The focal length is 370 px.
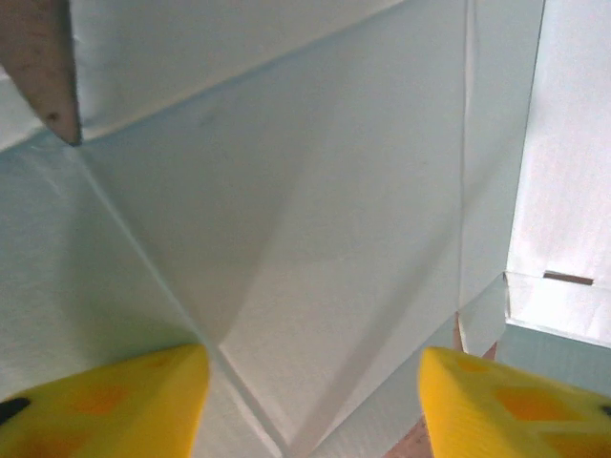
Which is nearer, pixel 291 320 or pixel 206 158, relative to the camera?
pixel 206 158

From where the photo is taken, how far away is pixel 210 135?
0.07 m

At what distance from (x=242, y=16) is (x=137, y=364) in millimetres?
73

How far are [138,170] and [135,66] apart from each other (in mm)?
18

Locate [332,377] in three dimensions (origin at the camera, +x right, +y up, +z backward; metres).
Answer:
(0.010, -0.055, -0.136)

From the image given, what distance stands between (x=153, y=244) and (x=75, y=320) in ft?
0.06

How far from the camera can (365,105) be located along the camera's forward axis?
0.341 feet

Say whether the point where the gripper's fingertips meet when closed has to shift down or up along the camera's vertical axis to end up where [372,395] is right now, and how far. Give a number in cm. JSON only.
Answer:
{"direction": "down", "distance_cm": 3.9}

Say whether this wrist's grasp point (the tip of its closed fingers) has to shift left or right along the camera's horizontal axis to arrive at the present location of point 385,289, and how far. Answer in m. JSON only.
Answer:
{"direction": "right", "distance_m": 0.028}

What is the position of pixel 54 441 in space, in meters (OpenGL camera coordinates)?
(-0.039, -0.033, -0.057)

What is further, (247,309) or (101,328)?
(247,309)

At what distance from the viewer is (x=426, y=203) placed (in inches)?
5.41

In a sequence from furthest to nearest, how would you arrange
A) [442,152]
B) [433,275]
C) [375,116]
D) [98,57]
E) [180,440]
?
[433,275], [442,152], [375,116], [180,440], [98,57]

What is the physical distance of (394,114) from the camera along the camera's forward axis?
0.370 feet

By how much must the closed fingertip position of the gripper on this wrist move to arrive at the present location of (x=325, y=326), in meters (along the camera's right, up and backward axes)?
(0.005, 0.002, -0.029)

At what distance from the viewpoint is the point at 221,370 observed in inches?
3.89

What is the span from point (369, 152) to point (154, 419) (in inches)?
3.42

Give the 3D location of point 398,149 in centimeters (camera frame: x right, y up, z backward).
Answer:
(3.0, 2.6, -12.0)

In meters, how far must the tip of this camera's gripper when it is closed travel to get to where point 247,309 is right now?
0.02

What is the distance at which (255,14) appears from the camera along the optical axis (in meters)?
0.07

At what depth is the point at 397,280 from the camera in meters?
0.14

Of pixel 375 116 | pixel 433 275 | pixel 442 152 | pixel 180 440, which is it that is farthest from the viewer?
pixel 433 275

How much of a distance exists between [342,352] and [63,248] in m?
0.10

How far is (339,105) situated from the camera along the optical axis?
0.10 meters

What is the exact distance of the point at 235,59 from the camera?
2.86 inches

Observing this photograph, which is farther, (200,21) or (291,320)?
(291,320)

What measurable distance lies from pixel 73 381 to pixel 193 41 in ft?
0.22
